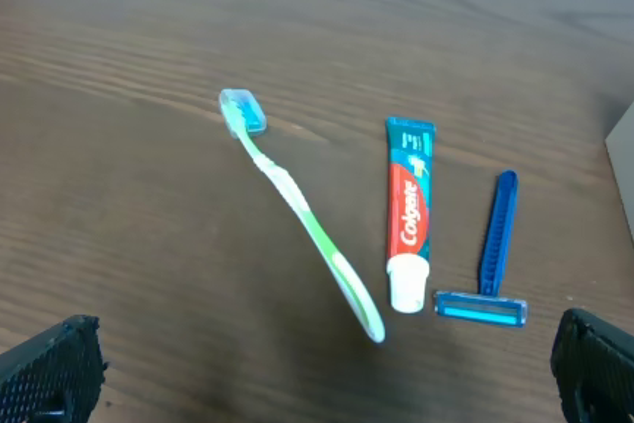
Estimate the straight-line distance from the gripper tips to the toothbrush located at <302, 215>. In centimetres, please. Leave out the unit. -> 17.7
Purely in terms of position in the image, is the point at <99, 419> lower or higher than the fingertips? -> Lower
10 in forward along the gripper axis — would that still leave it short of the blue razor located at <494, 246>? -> No
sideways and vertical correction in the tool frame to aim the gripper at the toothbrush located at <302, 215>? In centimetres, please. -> 0.9 to the left, then 7.1 down
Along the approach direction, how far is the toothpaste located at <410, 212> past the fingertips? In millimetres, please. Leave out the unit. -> 155
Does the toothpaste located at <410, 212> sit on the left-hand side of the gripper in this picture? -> No
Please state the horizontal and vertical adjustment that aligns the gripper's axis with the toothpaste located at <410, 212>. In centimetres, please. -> 5.1 to the right, then 6.4 down
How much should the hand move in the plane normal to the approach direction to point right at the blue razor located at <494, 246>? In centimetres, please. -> 10.0 to the right, then 8.5 down
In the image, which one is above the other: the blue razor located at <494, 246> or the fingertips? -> The blue razor located at <494, 246>
